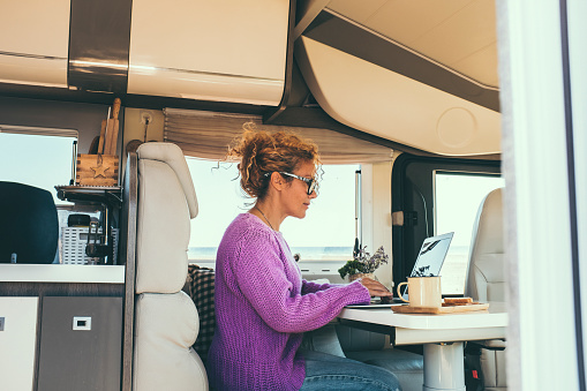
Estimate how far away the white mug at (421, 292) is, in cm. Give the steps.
Edges: (396, 292), (441, 292)
Real span ≈ 12.1 cm
Span in the image = 441 − 396 = 45 px
Focal length ≈ 580 px
Distance = focal length × real span ÷ span in the image = 580 × 12.1 ÷ 45 = 156.0 cm
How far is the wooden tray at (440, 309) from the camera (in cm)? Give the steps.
Edges: (392, 310), (488, 307)
Real span ≈ 26.5 cm
Span in the image = √((488 − 392)² + (310 − 307)²) = 96 px
Distance = focal length × real span ÷ span in the image = 580 × 26.5 ÷ 96 = 160.1 cm
